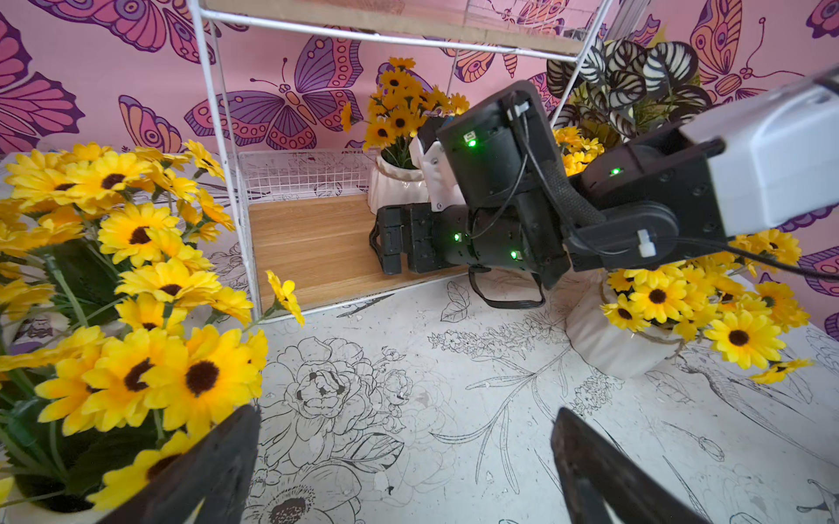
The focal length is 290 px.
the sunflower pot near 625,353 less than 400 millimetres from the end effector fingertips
Yes
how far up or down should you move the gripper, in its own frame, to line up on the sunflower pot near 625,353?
128 millimetres down
